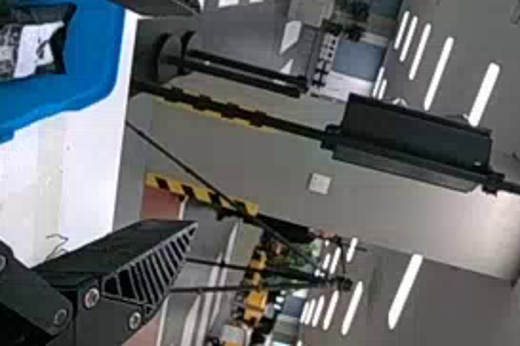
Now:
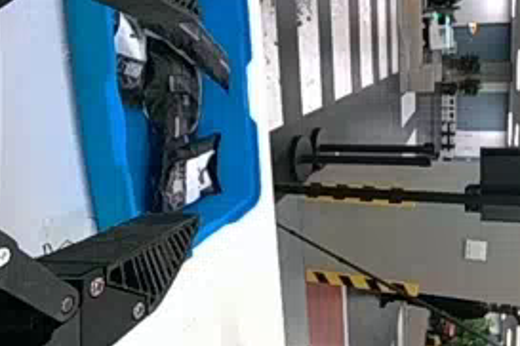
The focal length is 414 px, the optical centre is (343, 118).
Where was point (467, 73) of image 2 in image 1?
[355, 18]
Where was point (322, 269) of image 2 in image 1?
[166, 175]
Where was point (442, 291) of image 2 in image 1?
[279, 215]
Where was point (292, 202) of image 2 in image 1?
[146, 102]
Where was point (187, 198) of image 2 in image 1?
[17, 71]
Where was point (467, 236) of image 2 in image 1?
[315, 170]
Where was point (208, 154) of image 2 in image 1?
[55, 26]
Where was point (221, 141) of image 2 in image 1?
[76, 15]
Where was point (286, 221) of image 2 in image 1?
[135, 120]
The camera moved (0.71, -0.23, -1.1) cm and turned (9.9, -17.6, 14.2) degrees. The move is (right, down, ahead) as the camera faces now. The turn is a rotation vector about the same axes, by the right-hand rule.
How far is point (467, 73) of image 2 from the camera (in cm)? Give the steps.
Match in image 1: (355, 18)
Lens distortion: small
Corrected for the turn = (355, 18) rotated by (-9.9, 17.6, -14.2) degrees = (467, 72)
Parallax in y = 72 − 73 = -1 px, too small to triangulate
Depth ≈ 1089.3 cm
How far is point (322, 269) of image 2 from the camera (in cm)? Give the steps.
Match in image 1: (166, 175)
Lens distortion: small
Corrected for the turn = (166, 175) rotated by (-9.9, 17.6, -14.2) degrees = (324, 269)
Parallax in x = 324 − 322 = 2 px, too small to triangulate
Depth ≈ 289.9 cm
